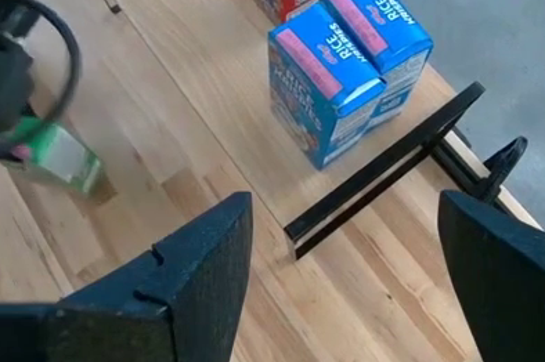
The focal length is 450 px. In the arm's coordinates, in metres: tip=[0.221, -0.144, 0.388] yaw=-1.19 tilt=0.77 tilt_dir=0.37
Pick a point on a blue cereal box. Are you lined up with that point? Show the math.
Blue cereal box: at (325, 83)
Spot straight below the gripper: (312, 298)
Gap right in the image ≈ 0.002 m
Gap up in the image ≈ 0.105 m
Image right, in the arm's axes = (cos(yaw), sin(yaw)) = (cos(-1.19), sin(-1.19)) = (0.372, -0.928)
Image up, in the arm's axes = (-sin(yaw), cos(yaw)) = (0.928, 0.372)
Move = gap right × image right + gap up × image up = 0.002 × (0.372, -0.928) + 0.105 × (0.928, 0.372) = (0.098, 0.037) m
Goal = tip + move = (0.221, -0.144) + (0.098, 0.037) = (0.319, -0.107) m
Length of the move = √(0.098² + 0.037²) = 0.105 m
Lined up (within 0.02 m)? 0.105 ≥ 0.02, so no
